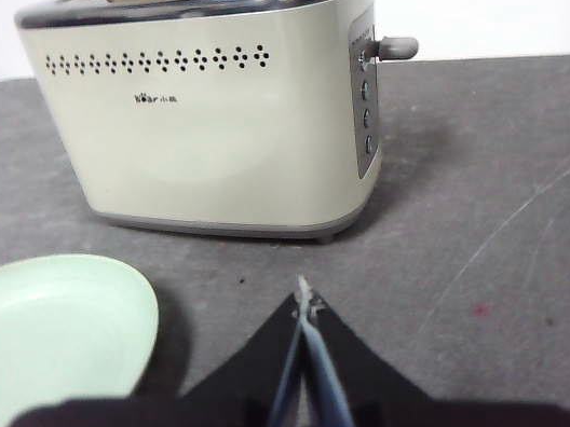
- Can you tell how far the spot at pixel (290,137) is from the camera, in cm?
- approximately 31.4 cm
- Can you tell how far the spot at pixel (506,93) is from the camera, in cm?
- approximately 56.7 cm
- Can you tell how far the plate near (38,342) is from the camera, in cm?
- approximately 30.8 cm
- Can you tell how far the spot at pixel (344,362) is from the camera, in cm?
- approximately 9.1 cm
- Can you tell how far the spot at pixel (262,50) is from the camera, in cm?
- approximately 28.6 cm
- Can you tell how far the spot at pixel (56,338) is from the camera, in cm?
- approximately 30.9 cm
